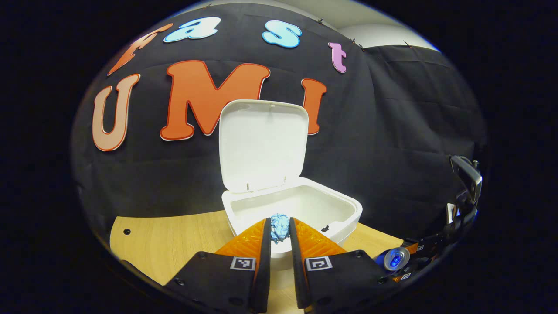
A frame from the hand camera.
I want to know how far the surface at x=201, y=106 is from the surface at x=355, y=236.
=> about 77.0 cm
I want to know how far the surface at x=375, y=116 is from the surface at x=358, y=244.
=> about 73.5 cm
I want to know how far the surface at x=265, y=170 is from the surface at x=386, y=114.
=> about 74.5 cm
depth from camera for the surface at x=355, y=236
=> about 40.9 cm
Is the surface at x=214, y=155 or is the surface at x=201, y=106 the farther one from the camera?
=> the surface at x=214, y=155
